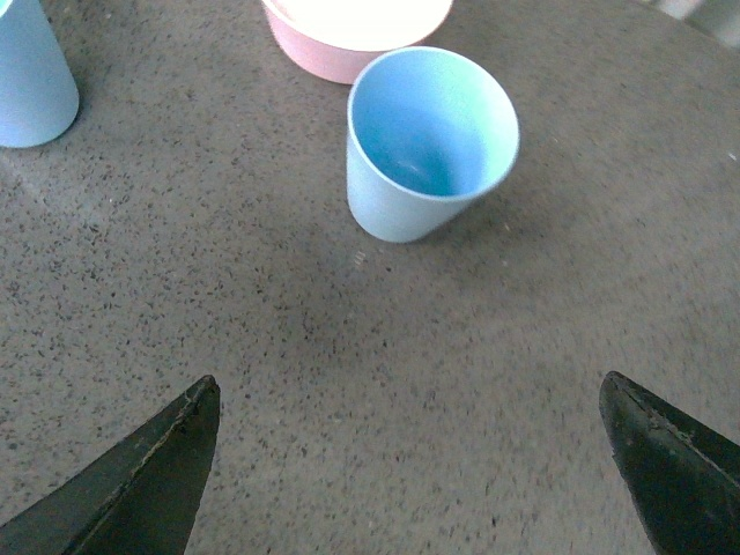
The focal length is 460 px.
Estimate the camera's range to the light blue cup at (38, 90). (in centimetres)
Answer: 21.5 cm
